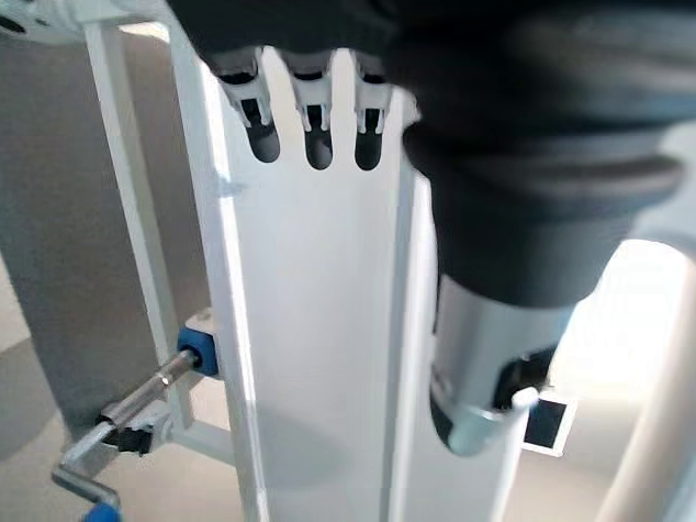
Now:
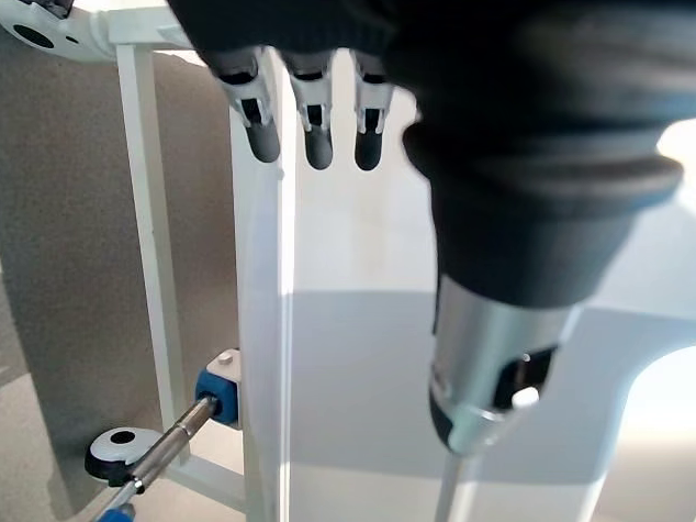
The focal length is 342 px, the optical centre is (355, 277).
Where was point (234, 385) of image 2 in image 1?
[211, 337]
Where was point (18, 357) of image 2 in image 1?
[22, 333]
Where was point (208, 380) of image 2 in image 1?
[187, 335]
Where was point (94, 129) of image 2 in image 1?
[76, 112]
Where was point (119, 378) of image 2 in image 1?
[123, 353]
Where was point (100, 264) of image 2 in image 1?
[94, 244]
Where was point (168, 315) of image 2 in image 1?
[160, 288]
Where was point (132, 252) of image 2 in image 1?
[124, 232]
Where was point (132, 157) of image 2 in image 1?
[109, 134]
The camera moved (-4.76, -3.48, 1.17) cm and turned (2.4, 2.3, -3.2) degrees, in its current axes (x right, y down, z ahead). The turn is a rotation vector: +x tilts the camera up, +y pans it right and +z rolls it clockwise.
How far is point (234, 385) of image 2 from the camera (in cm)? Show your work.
In image 1: (211, 337)
Lens distortion: small
Corrected for the turn = (211, 337) rotated by (-2.4, -2.3, 3.2) degrees = (190, 344)
Disparity in x = 190 - 234 = -44 px
Pixels from centre = 190 - 355 = -165 px
Depth = (focal length * move right - pixels from centre * move ahead) / disparity = (342 * (-4.76) - (-165) * 1.17) / (-44) = (-1627.92 - (-193.05)) / (-44) = -1434.87 / (-44) = 32.6 cm
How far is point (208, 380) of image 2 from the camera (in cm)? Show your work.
In image 1: (187, 335)
Lens distortion: small
Corrected for the turn = (187, 335) rotated by (-2.4, -2.3, 3.2) degrees = (165, 341)
Disparity in x = 165 - 208 = -43 px
Pixels from centre = 165 - 355 = -190 px
Depth = (focal length * move right - pixels from centre * move ahead) / disparity = (342 * (-4.76) - (-190) * 1.17) / (-43) = (-1627.92 - (-222.3)) / (-43) = -1405.62 / (-43) = 32.7 cm
